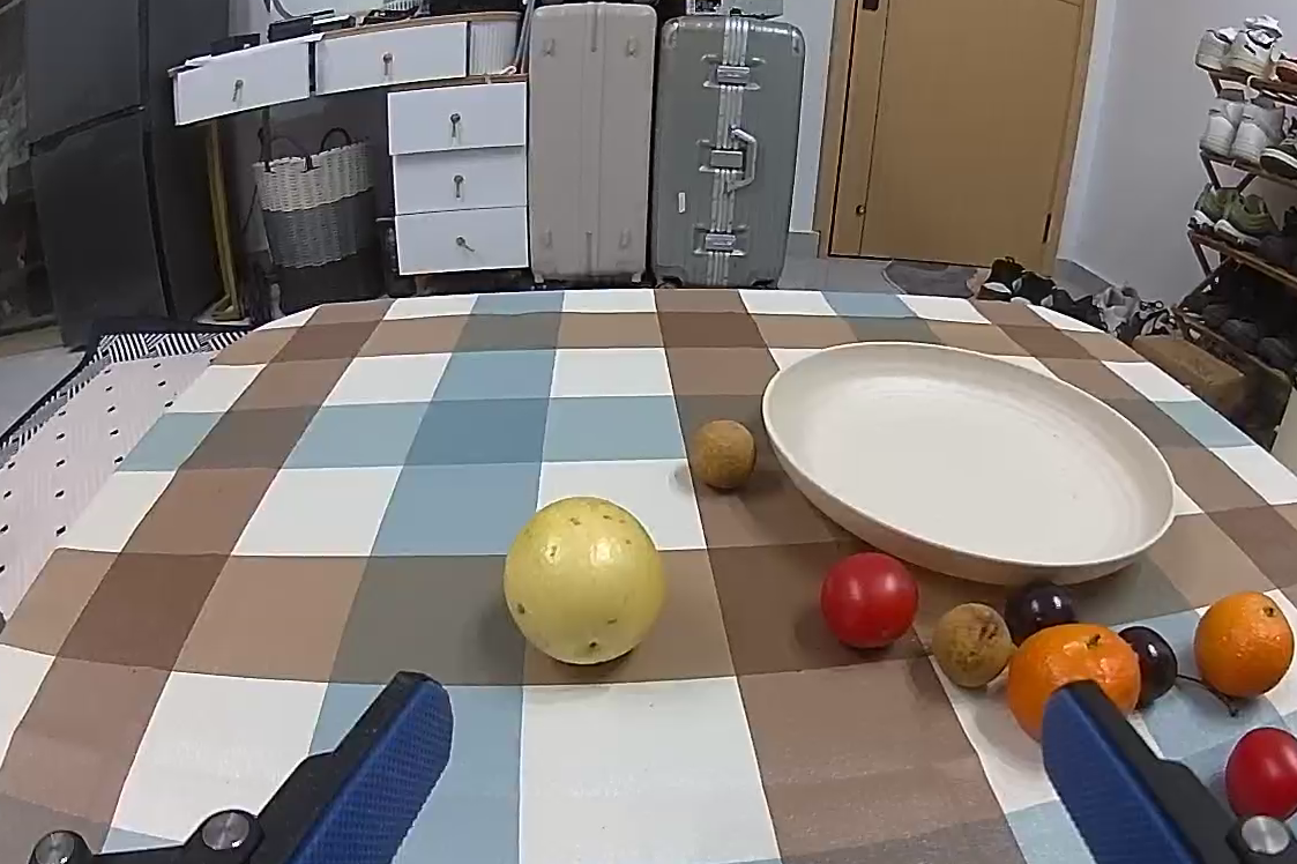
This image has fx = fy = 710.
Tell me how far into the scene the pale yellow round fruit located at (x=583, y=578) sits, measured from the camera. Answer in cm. Roughly 19.4 centimetres.
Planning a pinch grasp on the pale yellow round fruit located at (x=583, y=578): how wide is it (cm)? The pale yellow round fruit located at (x=583, y=578): about 4.8 centimetres.
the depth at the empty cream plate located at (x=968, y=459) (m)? 0.341 metres.
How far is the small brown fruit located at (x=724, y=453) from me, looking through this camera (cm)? I'd estimate 29.5 centimetres.
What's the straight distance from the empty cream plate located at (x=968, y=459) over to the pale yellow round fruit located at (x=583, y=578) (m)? My estimate is 0.217 metres.
